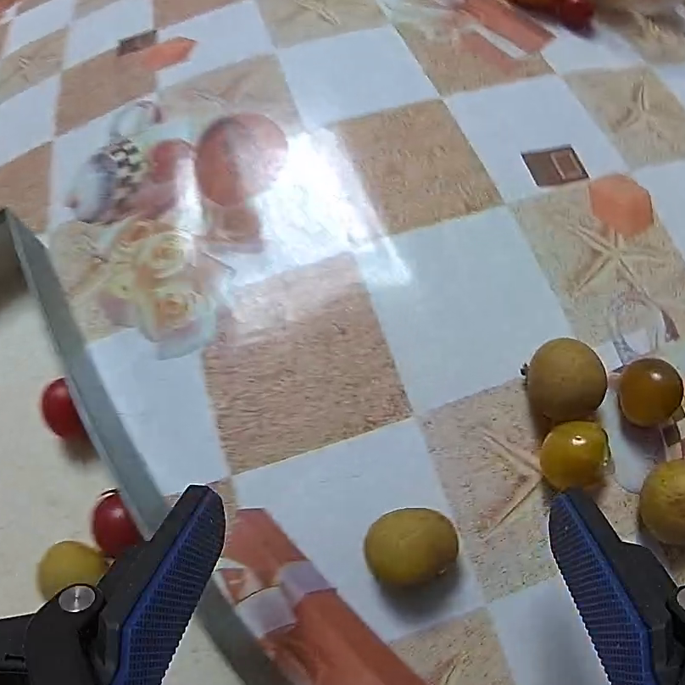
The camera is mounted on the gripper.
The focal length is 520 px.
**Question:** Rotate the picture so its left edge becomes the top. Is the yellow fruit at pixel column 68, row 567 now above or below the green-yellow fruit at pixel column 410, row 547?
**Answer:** above

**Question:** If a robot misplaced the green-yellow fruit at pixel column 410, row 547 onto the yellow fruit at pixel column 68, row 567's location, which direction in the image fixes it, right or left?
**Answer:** right

